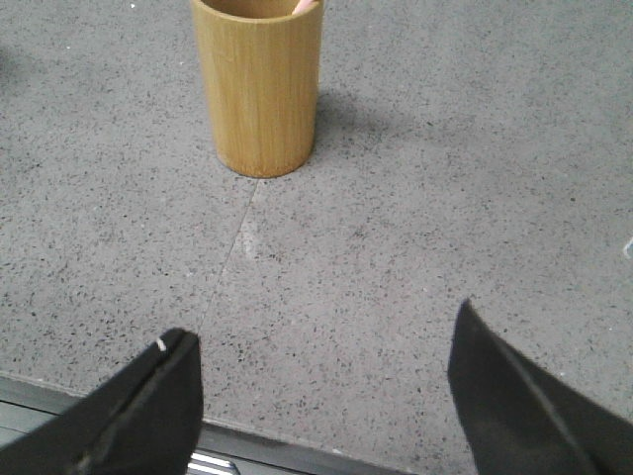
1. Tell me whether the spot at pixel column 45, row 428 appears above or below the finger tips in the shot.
Below
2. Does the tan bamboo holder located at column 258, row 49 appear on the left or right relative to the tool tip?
Left
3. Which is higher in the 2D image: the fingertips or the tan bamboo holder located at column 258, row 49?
The tan bamboo holder located at column 258, row 49
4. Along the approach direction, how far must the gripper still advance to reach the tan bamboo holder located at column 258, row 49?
About 8.0 inches
